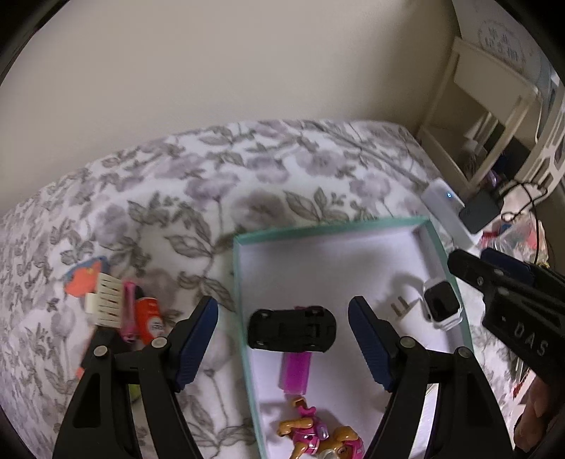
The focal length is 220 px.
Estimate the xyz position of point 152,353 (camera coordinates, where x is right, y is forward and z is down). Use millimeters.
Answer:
(-46, 60, 39)

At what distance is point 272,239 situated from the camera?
0.21 metres

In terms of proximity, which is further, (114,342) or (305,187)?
(305,187)

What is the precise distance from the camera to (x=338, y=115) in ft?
1.25

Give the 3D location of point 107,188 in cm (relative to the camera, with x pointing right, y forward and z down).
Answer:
(-28.6, 26.5, -9.0)

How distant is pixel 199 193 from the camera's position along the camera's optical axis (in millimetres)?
257

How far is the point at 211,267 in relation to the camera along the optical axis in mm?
215

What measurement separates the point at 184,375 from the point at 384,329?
0.265ft

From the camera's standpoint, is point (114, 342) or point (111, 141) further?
point (111, 141)

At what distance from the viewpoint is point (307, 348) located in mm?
140

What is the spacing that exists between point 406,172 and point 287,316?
303 millimetres

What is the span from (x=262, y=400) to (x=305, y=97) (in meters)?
0.45

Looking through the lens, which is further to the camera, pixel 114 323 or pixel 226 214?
pixel 226 214

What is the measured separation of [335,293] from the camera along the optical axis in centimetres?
20.5

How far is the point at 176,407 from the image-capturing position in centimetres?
4.2

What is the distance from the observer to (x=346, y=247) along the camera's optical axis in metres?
0.23

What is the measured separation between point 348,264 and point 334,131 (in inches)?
9.91

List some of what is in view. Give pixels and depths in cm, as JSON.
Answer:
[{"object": "black toy car", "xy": [292, 329], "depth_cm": 15.1}, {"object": "comb", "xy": [104, 300], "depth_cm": 14.7}, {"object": "pink tube", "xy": [295, 373], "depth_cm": 16.0}, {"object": "teal-rimmed white box", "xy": [333, 229], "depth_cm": 21.5}, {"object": "white smartwatch", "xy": [441, 304], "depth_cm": 15.8}, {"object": "orange tube", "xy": [150, 318], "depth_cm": 16.4}]
